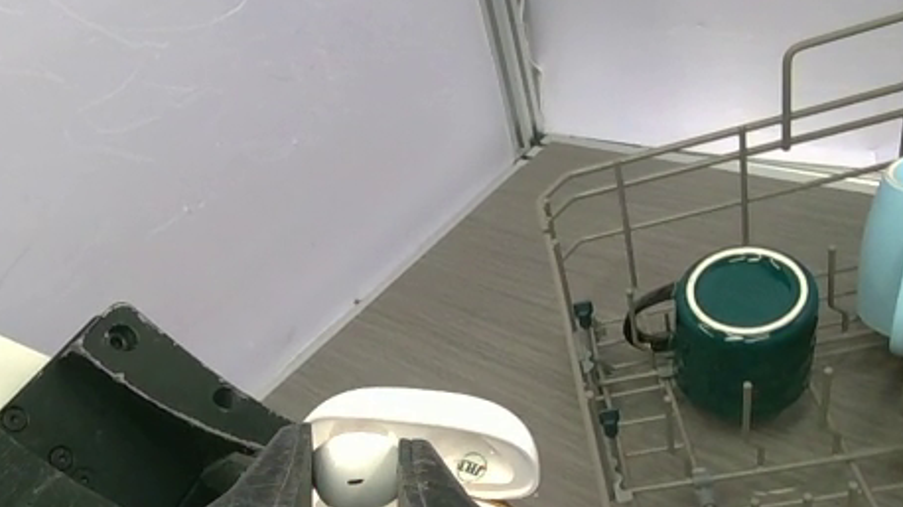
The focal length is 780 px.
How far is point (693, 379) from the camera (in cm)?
51.5
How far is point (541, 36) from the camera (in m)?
0.886
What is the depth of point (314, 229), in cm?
81.1
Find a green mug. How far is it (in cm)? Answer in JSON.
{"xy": [748, 300], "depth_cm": 47.1}
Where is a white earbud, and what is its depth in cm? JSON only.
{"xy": [357, 462], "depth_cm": 14.9}
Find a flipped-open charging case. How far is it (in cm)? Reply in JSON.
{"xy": [480, 438], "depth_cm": 15.5}
